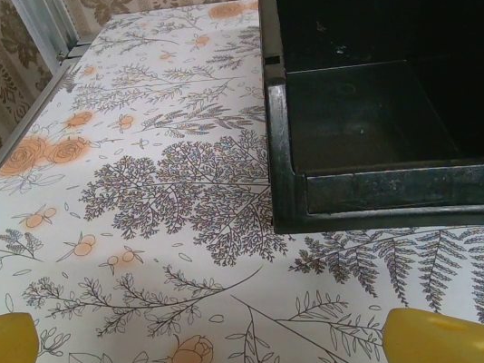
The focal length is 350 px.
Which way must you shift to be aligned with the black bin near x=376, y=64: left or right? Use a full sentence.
To reach the black bin near x=376, y=64, the hand has to go right.
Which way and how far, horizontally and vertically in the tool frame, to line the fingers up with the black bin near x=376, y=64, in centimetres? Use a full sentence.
Move the gripper 13.2 cm to the right and 4.6 cm up.
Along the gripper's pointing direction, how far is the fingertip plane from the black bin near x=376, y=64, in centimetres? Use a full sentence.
In the pointing direction, the distance still to close between the jaws and the black bin near x=376, y=64 is 22.1 cm.
